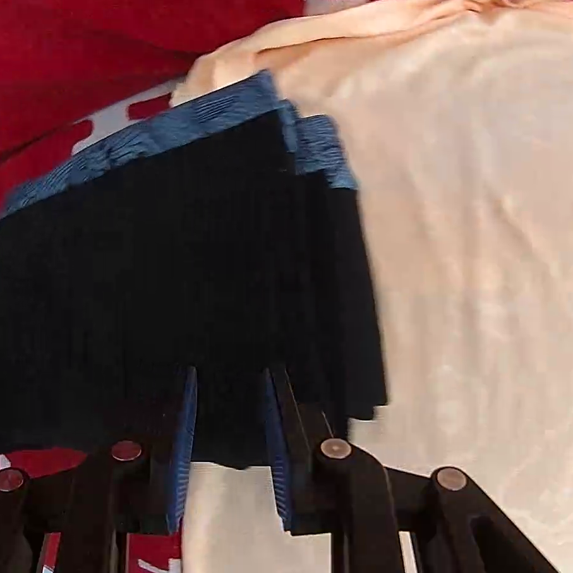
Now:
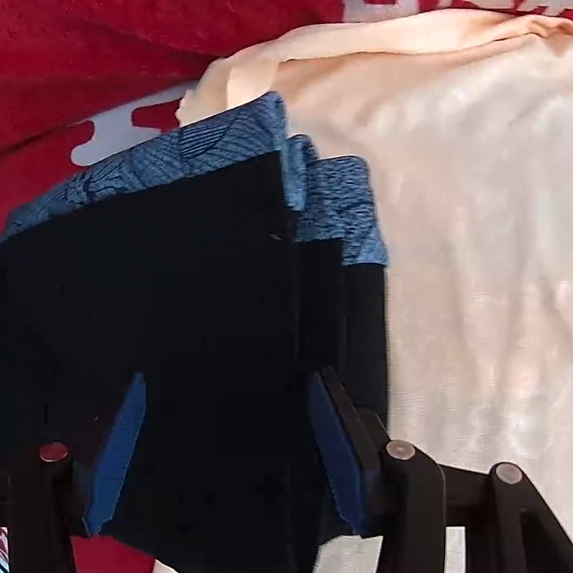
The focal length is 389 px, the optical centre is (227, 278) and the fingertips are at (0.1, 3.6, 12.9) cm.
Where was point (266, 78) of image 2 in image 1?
[246, 67]
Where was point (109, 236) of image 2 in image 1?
[133, 193]
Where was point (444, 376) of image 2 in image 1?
[419, 275]
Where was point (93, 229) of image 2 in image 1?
[113, 193]
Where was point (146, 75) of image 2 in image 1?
[140, 74]
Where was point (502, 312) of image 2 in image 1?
[458, 222]
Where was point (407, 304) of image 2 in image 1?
[378, 220]
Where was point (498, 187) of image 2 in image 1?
[443, 130]
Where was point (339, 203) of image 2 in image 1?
[319, 146]
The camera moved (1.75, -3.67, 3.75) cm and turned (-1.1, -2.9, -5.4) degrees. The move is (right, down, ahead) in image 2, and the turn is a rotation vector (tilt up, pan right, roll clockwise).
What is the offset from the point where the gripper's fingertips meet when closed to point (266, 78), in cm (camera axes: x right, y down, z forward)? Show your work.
Match in image 1: (246, 67)
Lens distortion: significant, but it mostly cancels in the depth
Without the rotation = (246, 67) rotated by (1.1, 2.9, 5.4) degrees = (287, 60)
Shift in x = 287 - 266 = 21 px
Pixels from centre = 287 - 227 = 60 px
Depth = (focal length * move right - pixels from centre * move ahead) / shift = (389 * 1.75 - 60 * 3.75) / 21 = (680.75 - 225) / 21 = 455.75 / 21 = 21.7 cm
Right of the camera ≈ 2.4 cm
Down from the camera ≈ -12.4 cm
From the fingertips = (right, down, depth) - fingertips = (2.4, -12.4, 21.7) - (0.1, 3.6, 12.9) = (2.3, -16.0, 8.8) cm
Would closing now pinch that exact spot? no
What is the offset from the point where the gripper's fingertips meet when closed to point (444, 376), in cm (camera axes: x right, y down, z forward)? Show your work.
Match in image 1: (419, 275)
Lens distortion: too large to triangulate
Estimated depth ≈ 14.9 cm
Right of the camera ≈ 9.6 cm
Down from the camera ≈ 4.3 cm
From the fingertips = (right, down, depth) - fingertips = (9.6, 4.3, 14.9) - (0.1, 3.6, 12.9) = (9.5, 0.7, 2.0) cm
Would closing now pinch that exact spot? no
